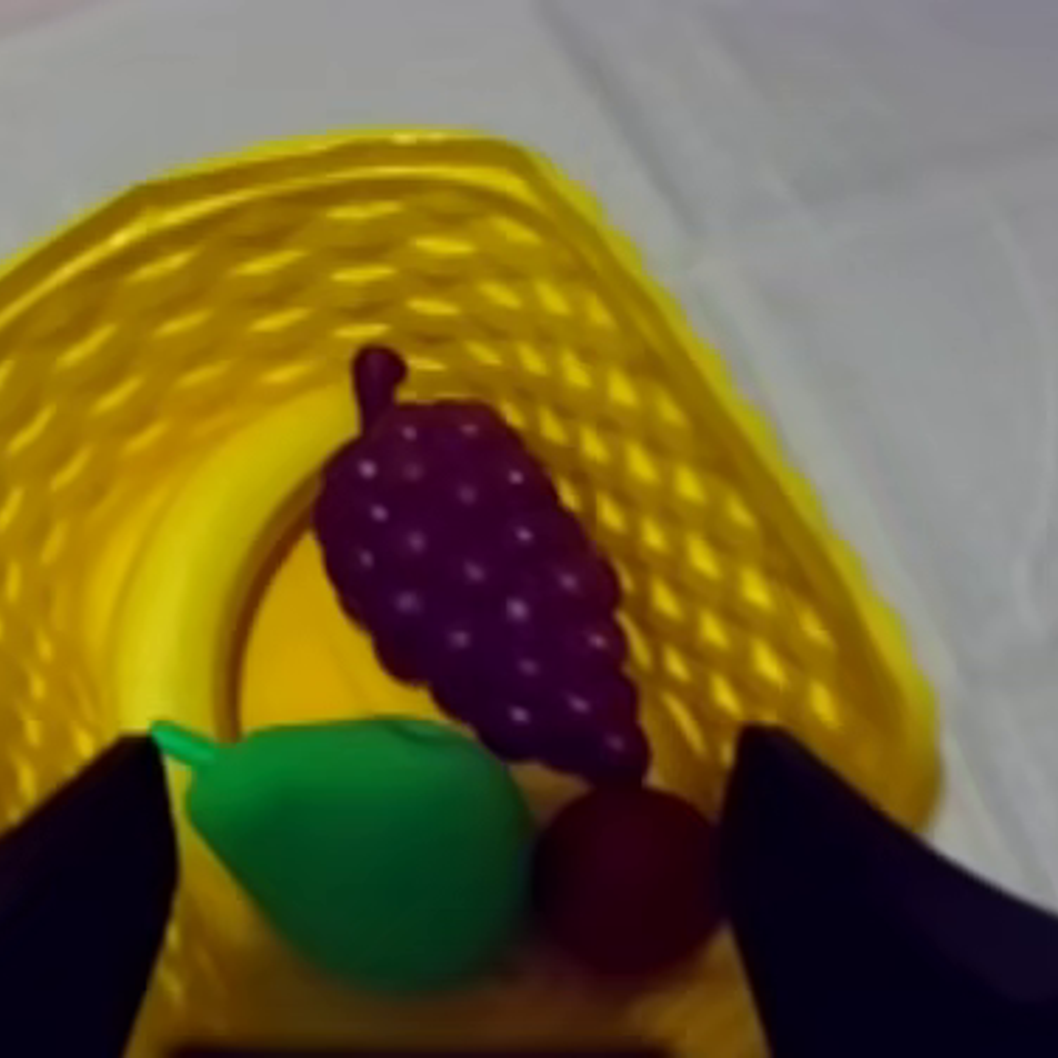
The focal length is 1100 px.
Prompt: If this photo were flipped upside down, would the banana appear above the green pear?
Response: no

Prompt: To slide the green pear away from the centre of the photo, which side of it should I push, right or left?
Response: right

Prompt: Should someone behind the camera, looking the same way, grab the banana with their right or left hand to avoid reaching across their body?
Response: left

